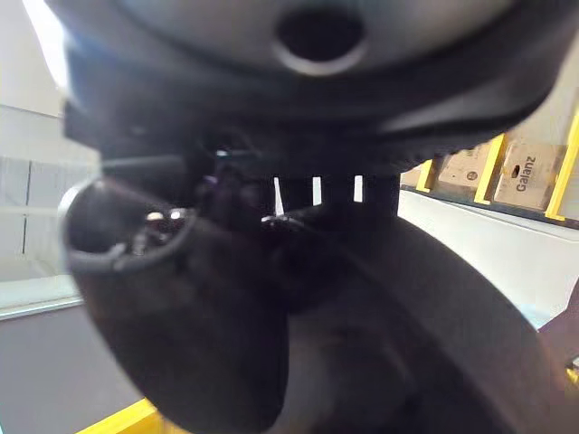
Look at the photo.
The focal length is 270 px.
### Let me check the distance from the point at [117, 99] to the point at [337, 219].
(a) 0.039 meters
(b) 0.131 meters
(c) 0.059 meters
(d) 0.088 meters
(c)

### From this vantage point, how far off is the point at [337, 219]?
(a) 0.019 meters
(b) 0.039 meters
(c) 0.165 meters
(d) 0.080 meters
(d)

### Work out how far the point at [243, 338] is from the camera's viewpoint.
(a) 0.033 meters
(b) 0.054 meters
(c) 0.020 meters
(d) 0.012 meters
(b)

### What's the camera's distance to the point at [359, 303]?
(a) 0.063 meters
(b) 0.034 meters
(a)

### Is the point at [117, 99] at a shallower depth than the point at [293, 236]?
(a) Yes
(b) No
(a)

### So how far away from us is the point at [208, 105] in this picture?
(a) 0.052 meters
(b) 0.105 meters
(a)

